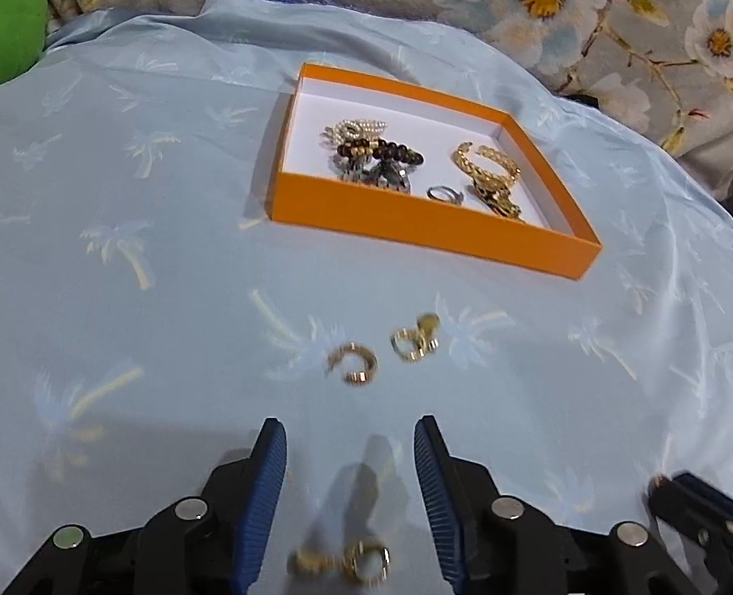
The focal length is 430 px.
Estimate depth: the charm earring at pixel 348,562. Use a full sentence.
The charm earring at pixel 348,562 appears at a camera distance of 11.6 cm.
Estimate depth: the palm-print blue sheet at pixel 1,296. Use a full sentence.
The palm-print blue sheet at pixel 1,296 appears at a camera distance of 13.9 cm.
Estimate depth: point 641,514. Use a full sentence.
Point 641,514 appears at a camera distance of 15.2 cm.
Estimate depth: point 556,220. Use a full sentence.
Point 556,220 appears at a camera distance of 29.7 cm.
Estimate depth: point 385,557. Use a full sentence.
Point 385,557 appears at a camera distance of 12.0 cm.
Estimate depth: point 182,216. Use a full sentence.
Point 182,216 appears at a camera distance of 20.6 cm.
